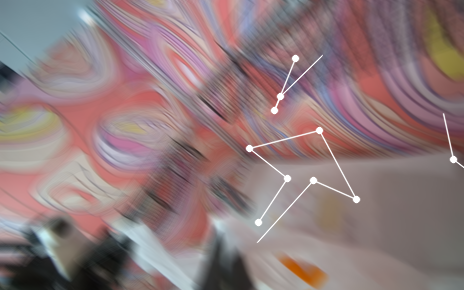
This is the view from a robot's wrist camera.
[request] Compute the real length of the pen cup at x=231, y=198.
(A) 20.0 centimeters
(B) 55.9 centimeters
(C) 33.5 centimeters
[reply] (A)
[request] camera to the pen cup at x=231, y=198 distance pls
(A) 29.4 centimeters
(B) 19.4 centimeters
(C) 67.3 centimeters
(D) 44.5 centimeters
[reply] (C)
